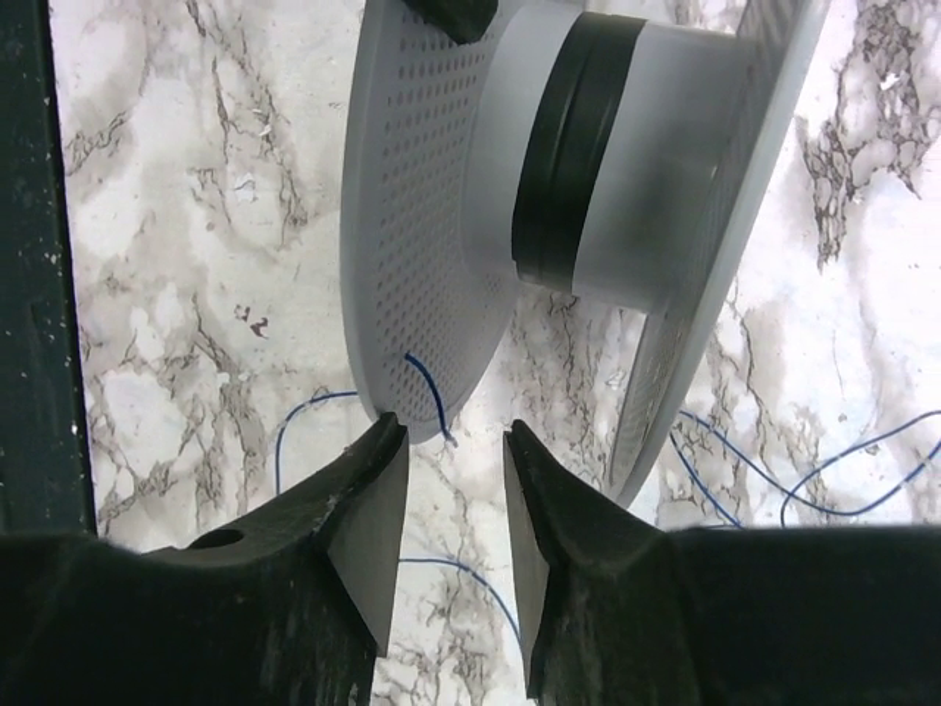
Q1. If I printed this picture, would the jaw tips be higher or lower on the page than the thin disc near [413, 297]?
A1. lower

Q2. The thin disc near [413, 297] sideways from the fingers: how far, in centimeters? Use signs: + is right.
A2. -0.9

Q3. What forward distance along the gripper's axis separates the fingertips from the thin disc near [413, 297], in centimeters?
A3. 2.1

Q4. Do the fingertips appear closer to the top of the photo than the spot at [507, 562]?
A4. yes

